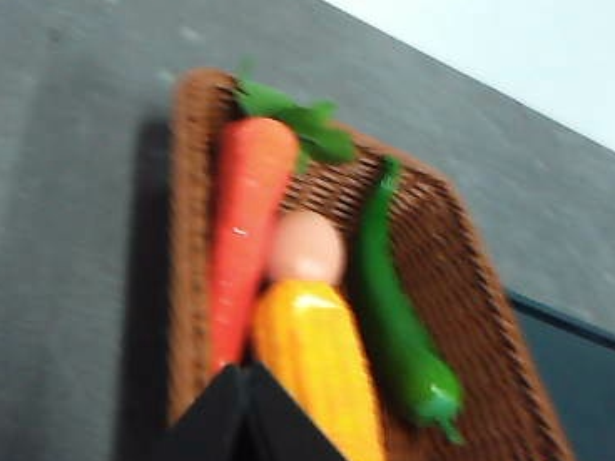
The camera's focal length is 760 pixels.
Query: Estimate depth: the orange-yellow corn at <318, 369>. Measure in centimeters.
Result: 31.3 centimeters
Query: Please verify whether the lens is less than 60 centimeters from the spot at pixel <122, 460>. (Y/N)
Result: Y
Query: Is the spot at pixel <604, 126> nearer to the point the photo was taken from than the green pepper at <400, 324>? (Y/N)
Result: N
